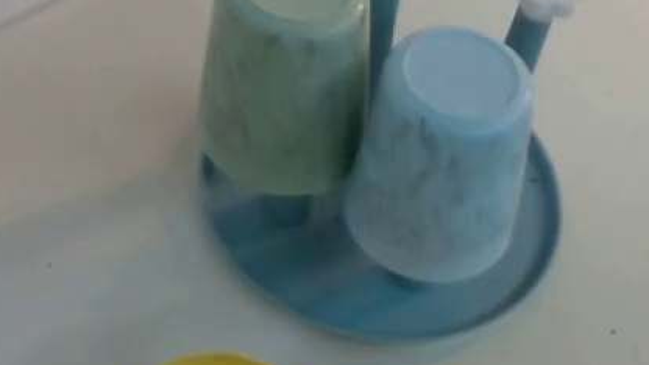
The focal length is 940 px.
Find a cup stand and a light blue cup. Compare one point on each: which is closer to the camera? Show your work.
Cup stand: at (294, 248), depth ≈ 48.9 cm
Light blue cup: at (432, 195), depth ≈ 39.6 cm
Compare the depths: 39.6 < 48.9
Closer to the camera: light blue cup
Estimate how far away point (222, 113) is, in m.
0.417
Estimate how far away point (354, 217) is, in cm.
43.8
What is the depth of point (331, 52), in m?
0.380
